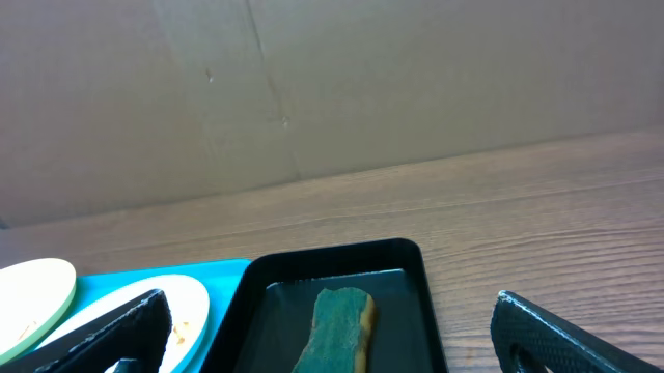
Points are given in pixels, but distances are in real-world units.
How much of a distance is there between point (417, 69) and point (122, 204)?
662 mm

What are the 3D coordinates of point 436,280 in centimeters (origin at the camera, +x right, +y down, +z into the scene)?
(11.0, 9.8, 34.6)

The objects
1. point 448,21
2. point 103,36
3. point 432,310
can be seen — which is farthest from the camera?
point 103,36

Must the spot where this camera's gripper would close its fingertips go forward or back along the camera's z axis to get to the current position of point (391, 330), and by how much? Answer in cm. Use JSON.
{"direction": "forward", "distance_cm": 20.2}

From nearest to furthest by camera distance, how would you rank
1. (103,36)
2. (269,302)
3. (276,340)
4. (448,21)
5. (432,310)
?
(432,310), (276,340), (269,302), (448,21), (103,36)

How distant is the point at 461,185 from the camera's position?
0.509m

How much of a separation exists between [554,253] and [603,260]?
0.039m

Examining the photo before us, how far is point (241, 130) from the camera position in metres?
0.617

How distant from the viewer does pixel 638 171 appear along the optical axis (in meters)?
0.441

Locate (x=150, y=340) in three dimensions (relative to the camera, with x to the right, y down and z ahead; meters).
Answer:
(-0.046, 0.040, 0.086)

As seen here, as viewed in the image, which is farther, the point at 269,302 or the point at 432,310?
the point at 269,302

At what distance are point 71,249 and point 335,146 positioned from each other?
1.700 ft

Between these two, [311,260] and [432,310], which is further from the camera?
[311,260]

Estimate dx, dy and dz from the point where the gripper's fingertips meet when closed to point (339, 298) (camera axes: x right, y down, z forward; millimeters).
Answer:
(10, 70, 214)

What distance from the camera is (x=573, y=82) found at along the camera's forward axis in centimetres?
52.8

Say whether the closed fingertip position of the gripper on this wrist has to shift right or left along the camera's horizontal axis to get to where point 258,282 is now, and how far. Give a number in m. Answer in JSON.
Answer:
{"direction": "left", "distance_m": 0.077}

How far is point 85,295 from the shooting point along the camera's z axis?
0.445 metres

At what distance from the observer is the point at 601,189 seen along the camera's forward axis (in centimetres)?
42.3

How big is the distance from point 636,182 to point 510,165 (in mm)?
152

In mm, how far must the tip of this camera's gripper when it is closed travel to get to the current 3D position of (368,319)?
220

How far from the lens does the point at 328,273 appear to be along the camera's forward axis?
1.227 feet

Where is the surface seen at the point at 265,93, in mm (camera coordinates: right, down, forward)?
(-110, -158, 581)

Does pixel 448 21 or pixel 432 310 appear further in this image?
pixel 448 21

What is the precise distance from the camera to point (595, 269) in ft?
1.025

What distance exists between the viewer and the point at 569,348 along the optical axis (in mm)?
65

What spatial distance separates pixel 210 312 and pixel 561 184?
1.556 feet

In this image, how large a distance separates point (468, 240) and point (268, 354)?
0.250 meters
